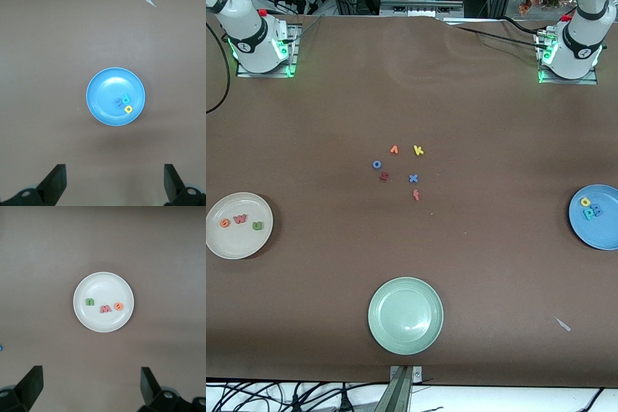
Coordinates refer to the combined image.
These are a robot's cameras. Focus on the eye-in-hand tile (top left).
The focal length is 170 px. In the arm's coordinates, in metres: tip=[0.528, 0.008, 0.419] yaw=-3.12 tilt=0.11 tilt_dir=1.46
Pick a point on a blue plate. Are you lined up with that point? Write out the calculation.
Blue plate: at (104, 90)
Going straight down, the gripper lands at: (124, 99)
Error right in the image ≈ -0.070 m
Error up in the image ≈ 0.034 m
Image right, in the arm's axes = (cos(yaw), sin(yaw)) = (cos(-3.12), sin(-3.12)) = (-1.000, -0.022)
Image up, in the arm's axes = (-sin(yaw), cos(yaw)) = (0.022, -1.000)
Move = error right × image right + error up × image up = -0.070 × (-1.000, -0.022) + 0.034 × (0.022, -1.000) = (0.071, -0.032) m
New position = tip + move = (0.528, 0.008) + (0.071, -0.032) = (0.599, -0.024) m
Length of the move = √(0.071² + (-0.032)²) = 0.078 m
Lined up (within 0.02 m)? 0.078 ≥ 0.02, so no
